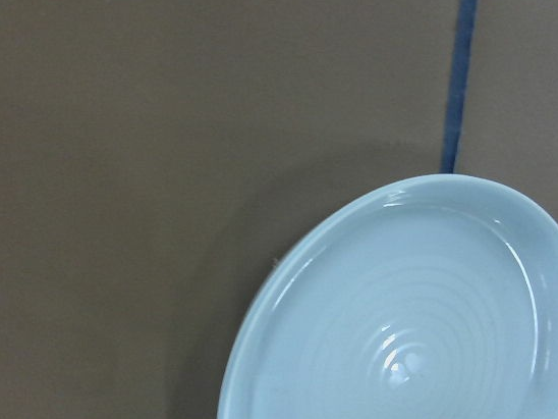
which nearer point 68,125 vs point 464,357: point 68,125
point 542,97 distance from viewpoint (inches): 9
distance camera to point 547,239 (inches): 9
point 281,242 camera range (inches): 8
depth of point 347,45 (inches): 8
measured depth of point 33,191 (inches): 6
